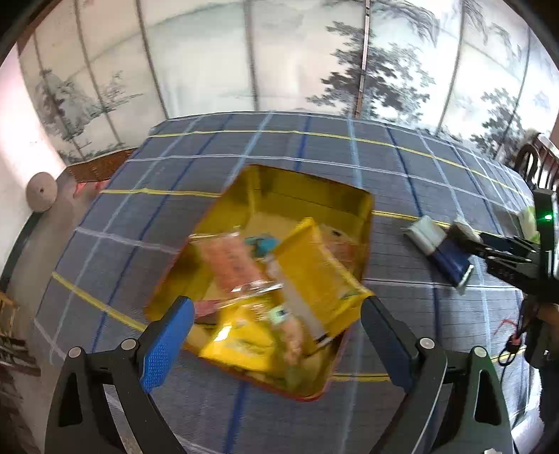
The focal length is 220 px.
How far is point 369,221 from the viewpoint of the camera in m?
0.236

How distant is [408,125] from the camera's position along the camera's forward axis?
885 millimetres

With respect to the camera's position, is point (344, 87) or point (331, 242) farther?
point (344, 87)

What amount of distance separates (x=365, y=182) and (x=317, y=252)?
21.0cm

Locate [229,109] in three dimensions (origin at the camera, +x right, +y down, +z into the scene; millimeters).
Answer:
(-250, -604, 977)

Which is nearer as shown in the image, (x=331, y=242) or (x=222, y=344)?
(x=222, y=344)

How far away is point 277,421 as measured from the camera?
14.1 cm

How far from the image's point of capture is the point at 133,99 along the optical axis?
87.1 cm

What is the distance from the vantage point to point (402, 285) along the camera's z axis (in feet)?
0.731

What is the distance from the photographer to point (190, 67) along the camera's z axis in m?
0.771

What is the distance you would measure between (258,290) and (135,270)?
0.196 m

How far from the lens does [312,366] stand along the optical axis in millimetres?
167

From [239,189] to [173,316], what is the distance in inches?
8.90

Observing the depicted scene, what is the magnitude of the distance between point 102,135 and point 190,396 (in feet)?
5.465

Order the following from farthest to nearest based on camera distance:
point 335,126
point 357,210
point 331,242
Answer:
1. point 335,126
2. point 357,210
3. point 331,242

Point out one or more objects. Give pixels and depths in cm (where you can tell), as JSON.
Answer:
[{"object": "yellow bag", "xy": [314, 280], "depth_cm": 17.4}, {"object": "dark chair", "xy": [537, 163]}]

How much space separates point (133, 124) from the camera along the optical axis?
1013 mm

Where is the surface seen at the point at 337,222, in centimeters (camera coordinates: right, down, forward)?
(7.7, -0.6, 28.4)
